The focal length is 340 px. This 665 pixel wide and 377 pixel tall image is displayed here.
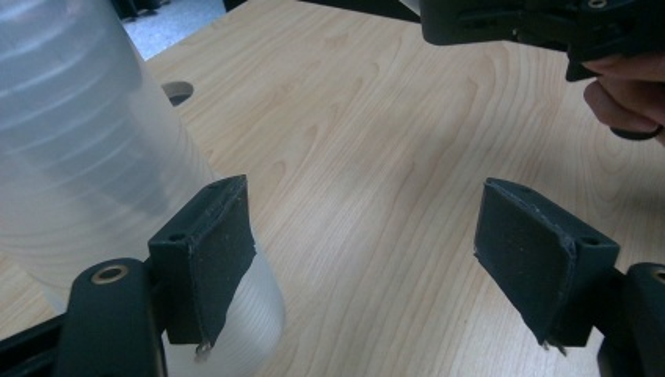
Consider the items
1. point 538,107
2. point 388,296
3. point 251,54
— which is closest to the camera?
point 388,296

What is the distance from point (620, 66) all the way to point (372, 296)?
160 mm

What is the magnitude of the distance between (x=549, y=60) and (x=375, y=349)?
1.122 feet

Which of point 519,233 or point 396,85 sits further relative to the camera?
point 396,85

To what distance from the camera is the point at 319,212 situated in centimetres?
24.2

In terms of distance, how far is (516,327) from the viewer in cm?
18.4

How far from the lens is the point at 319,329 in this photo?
190 mm

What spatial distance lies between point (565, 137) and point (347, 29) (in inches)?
10.83

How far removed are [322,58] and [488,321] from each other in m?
0.308

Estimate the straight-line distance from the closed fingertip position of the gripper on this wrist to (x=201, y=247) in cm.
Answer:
5.7

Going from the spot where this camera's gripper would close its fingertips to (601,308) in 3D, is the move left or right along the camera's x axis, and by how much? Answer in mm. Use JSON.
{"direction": "right", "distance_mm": 45}

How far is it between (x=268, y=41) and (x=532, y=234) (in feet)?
1.330

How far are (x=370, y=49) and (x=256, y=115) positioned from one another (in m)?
0.160

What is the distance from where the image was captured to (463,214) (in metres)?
0.233

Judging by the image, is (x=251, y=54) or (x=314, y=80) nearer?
(x=314, y=80)

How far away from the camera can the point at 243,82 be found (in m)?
0.359

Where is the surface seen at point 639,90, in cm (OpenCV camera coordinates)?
(14.7, -4.7, 16.2)

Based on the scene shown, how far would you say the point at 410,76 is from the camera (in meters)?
0.346

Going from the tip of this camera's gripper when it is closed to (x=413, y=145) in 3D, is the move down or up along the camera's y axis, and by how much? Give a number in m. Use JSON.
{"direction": "up", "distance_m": 0.043}

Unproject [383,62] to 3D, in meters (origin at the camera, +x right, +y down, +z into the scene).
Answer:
(0.055, -0.137, 0.367)

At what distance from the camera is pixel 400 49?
15.07 inches

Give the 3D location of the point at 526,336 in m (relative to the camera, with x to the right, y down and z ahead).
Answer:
(0.103, 0.079, 0.181)

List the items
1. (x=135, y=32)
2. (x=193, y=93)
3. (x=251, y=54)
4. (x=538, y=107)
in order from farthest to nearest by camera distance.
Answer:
(x=135, y=32) → (x=251, y=54) → (x=193, y=93) → (x=538, y=107)

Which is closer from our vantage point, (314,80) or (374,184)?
(374,184)

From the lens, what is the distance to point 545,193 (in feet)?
0.787

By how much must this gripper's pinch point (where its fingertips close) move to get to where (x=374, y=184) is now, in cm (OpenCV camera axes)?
(2.1, -1.1, 14.2)

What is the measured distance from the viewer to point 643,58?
0.439 ft
